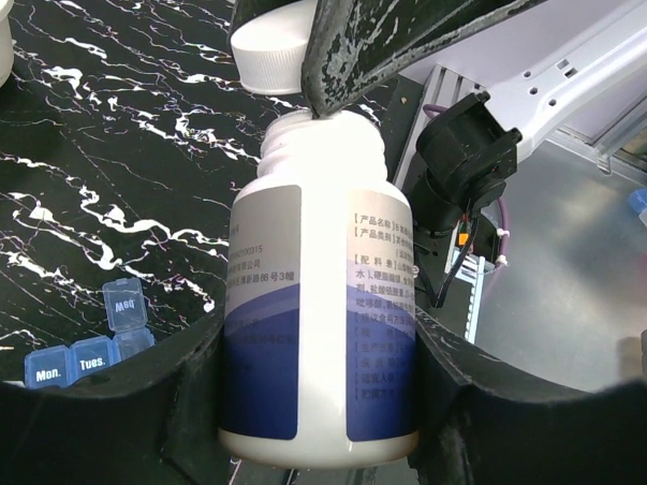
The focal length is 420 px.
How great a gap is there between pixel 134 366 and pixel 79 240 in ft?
1.135

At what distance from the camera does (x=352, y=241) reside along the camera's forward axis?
3.58 inches

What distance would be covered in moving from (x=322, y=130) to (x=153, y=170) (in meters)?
0.374

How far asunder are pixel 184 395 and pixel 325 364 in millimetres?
48

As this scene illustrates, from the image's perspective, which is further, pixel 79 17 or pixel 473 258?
pixel 79 17

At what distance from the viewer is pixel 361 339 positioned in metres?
0.087

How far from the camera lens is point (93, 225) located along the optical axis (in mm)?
382

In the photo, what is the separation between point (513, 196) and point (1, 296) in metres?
0.564

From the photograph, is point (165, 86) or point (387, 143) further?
point (387, 143)

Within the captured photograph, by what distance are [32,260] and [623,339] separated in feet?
2.010

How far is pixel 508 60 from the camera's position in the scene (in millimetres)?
636

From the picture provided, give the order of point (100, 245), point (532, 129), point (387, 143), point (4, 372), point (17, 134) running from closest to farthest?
point (4, 372) → point (532, 129) → point (100, 245) → point (17, 134) → point (387, 143)

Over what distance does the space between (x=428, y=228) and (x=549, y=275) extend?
17.1 centimetres

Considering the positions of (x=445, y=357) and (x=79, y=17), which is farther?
(x=79, y=17)

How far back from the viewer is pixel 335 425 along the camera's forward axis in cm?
8.0

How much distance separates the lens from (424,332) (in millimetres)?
101

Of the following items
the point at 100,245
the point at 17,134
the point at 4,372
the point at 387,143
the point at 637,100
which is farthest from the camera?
the point at 637,100

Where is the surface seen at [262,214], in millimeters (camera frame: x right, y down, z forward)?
(-14, -6, 95)

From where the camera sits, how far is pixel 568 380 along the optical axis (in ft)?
1.393

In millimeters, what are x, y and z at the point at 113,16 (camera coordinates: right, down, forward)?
(-268, -288, 535)

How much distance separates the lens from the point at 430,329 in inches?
4.08

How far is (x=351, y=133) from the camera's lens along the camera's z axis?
104mm

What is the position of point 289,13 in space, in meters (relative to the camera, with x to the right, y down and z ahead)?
(-0.009, -0.061, 0.111)
